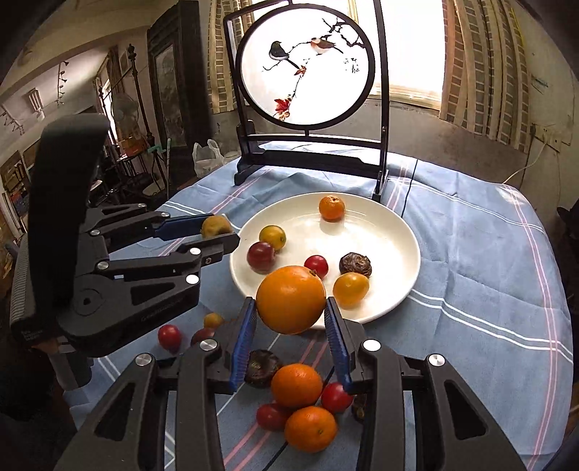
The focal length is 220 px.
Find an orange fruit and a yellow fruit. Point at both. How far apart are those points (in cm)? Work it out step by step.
Orange fruit: pixel (290, 298), depth ≈ 10.3 cm
Yellow fruit: pixel (272, 234), depth ≈ 30.6 cm
Difference across the image ≈ 4.8 cm
Depth difference = 30.6 - 10.3 = 20.3 cm
Total distance = sqrt(difference across the image^2 + depth difference^2) = sqrt(4.8^2 + 20.3^2) = 20.9 cm
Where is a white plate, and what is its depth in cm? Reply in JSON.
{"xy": [372, 231], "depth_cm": 33.3}
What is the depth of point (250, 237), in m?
0.336
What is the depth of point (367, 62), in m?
0.290
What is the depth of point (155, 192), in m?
2.017
